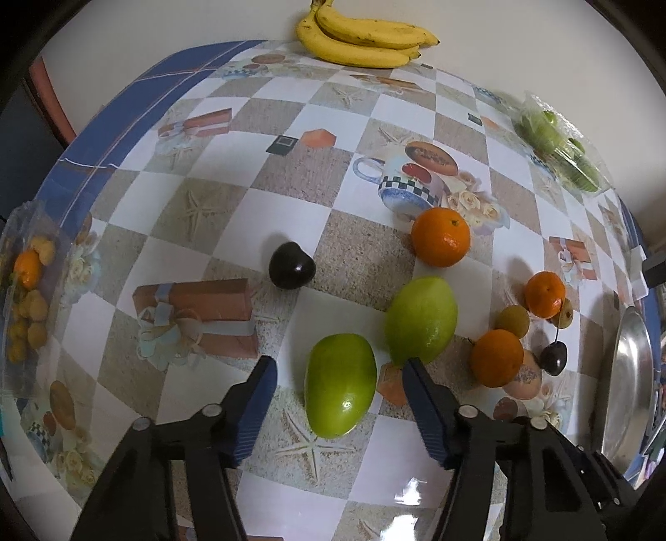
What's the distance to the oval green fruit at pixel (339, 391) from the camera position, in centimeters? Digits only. 11.0
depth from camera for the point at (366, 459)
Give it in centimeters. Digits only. 13.0
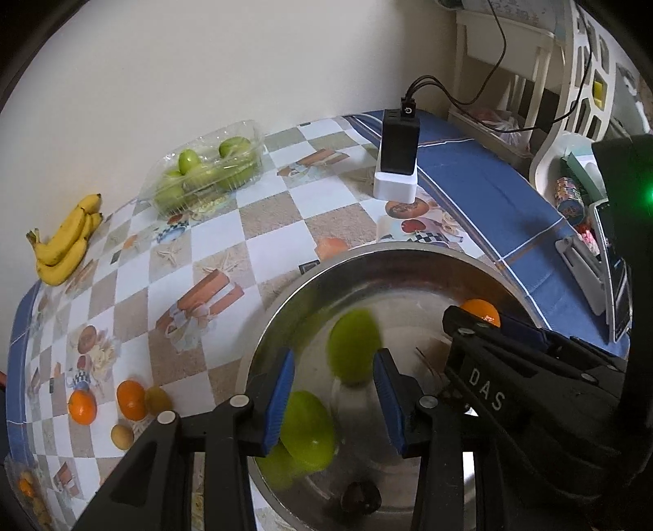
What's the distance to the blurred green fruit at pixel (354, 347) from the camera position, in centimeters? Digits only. 18.1
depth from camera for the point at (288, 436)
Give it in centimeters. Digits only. 13.3
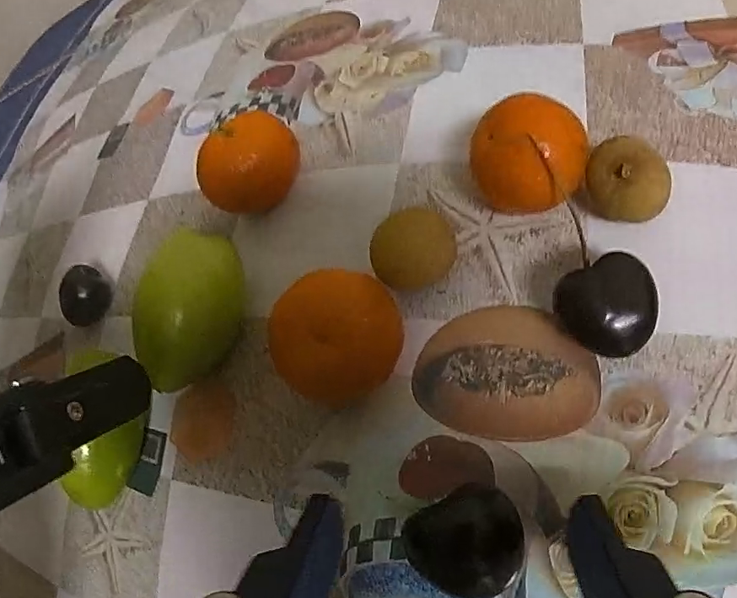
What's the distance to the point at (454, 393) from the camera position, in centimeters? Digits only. 14.2
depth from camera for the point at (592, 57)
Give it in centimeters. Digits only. 17.5
